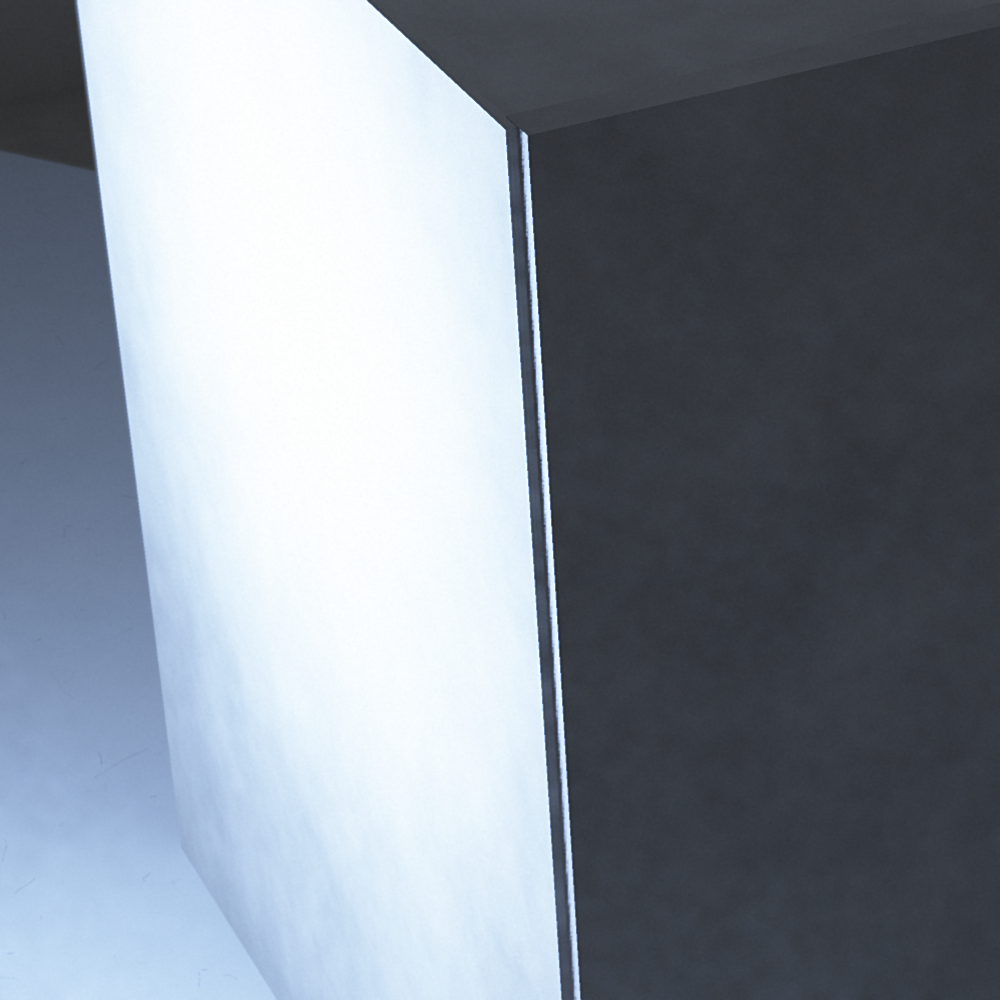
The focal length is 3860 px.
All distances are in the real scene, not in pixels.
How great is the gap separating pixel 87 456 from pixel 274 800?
21.13 inches

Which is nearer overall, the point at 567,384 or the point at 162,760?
the point at 567,384

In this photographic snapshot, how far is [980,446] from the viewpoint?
1.21 m

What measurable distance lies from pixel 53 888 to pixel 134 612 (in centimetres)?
23.1

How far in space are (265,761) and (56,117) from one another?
3.15m

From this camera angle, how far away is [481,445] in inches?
46.72

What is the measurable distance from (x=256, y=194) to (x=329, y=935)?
1.056ft

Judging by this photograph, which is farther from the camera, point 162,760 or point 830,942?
point 162,760

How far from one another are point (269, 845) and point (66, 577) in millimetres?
401

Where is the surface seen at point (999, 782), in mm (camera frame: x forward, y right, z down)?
(1273, 165, 93)

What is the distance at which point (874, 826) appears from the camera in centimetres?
126.0

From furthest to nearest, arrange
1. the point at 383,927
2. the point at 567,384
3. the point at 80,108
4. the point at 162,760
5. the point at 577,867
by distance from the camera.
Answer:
the point at 80,108 → the point at 162,760 → the point at 383,927 → the point at 577,867 → the point at 567,384

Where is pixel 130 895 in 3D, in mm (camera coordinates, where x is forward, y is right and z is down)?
(1697, -162, 174)

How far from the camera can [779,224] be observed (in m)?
1.14

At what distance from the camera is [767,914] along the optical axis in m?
1.26

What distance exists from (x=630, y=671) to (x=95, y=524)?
2.721 feet

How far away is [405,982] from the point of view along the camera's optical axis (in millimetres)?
1425

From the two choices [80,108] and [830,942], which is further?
[80,108]

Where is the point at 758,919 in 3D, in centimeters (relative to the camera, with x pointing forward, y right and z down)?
(125.8, 8.4, 13.7)

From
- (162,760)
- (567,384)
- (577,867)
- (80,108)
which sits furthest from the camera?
(80,108)

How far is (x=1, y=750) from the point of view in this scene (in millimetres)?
1804

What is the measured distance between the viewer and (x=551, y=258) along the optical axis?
111.3 centimetres

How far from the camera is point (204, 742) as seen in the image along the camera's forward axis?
1.63 metres
